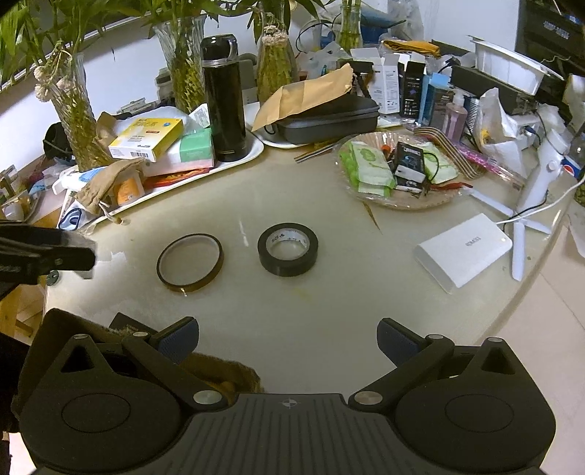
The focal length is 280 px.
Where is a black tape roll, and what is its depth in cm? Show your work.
Position in the image: (287, 231)
Edges: (257, 249), (317, 249)
Size in the image = 317 − 257 = 60 px
Real size ≈ 7.1 cm
Distance from the camera = focal length × real size ÷ size in the image = 280 × 7.1 ÷ 60 = 33.1 cm
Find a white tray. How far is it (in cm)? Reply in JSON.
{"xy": [256, 149], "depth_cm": 50.3}
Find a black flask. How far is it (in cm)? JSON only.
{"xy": [218, 50], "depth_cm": 33.4}
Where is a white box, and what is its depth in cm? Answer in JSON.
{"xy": [466, 249], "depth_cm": 30.7}
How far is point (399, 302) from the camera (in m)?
0.292
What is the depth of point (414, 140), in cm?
48.1
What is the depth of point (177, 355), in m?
0.104
